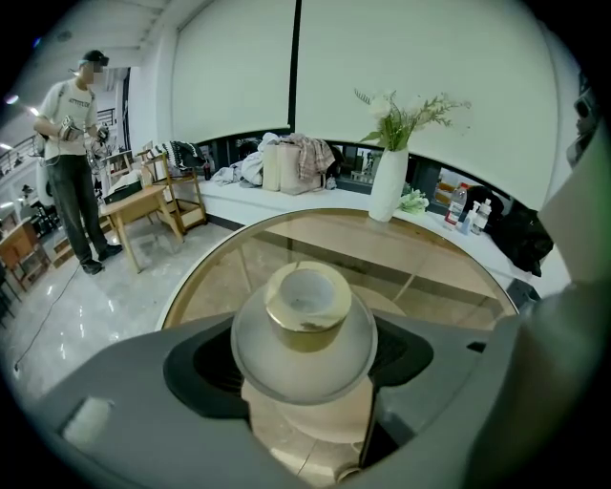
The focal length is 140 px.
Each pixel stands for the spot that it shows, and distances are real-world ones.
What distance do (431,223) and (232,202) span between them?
4.193ft

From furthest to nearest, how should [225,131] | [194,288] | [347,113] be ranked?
[225,131] > [347,113] > [194,288]

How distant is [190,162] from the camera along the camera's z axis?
86.4 cm

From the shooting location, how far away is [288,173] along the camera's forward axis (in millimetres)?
680

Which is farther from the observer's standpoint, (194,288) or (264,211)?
(264,211)

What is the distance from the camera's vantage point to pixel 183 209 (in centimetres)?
136.7

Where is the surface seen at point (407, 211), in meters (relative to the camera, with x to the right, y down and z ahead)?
(0.541, -0.164, 0.664)

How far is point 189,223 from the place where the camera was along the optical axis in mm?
1100

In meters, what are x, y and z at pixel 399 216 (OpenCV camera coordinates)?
(0.461, -0.127, 0.626)

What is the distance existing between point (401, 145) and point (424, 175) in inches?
25.11

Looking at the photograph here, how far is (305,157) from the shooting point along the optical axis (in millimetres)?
646

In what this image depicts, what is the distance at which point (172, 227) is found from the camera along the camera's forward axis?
900mm

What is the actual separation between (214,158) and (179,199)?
71.2 cm

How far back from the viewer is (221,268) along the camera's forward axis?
0.24 meters

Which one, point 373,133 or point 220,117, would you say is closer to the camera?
point 373,133

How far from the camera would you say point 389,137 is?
24.4 centimetres

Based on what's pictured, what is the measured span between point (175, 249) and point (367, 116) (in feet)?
5.14
